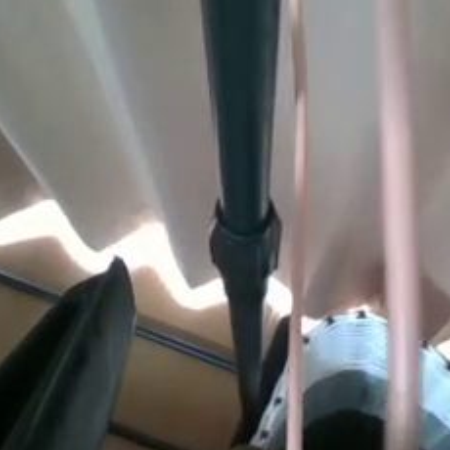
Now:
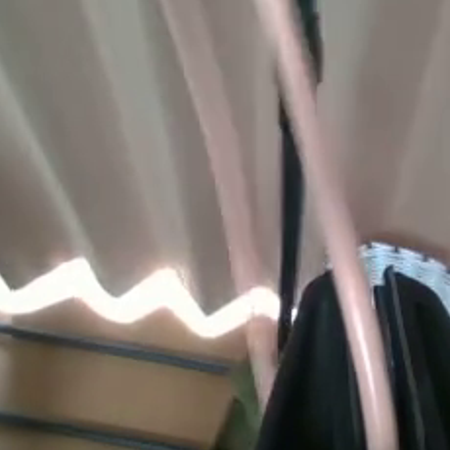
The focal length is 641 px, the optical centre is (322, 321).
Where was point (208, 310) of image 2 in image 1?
[193, 281]
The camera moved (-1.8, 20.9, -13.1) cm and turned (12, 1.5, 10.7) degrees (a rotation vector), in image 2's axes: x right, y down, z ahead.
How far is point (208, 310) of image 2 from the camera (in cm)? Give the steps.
Match in image 1: (193, 281)
Lens distortion: small
Corrected for the turn = (193, 281) rotated by (-12, -1.5, -10.7) degrees = (181, 442)
Parallax in y = 442 − 310 = 132 px
Pixels from centre = 442 − 321 = 121 px
Depth = (focal length × move down − pixels from centre × move ahead) / parallax = (641 × 20.9 − 121 × (-13.1)) / 132 = (13396.9 − (-1585.1)) / 132 = 14982 / 132 = 113.5 cm
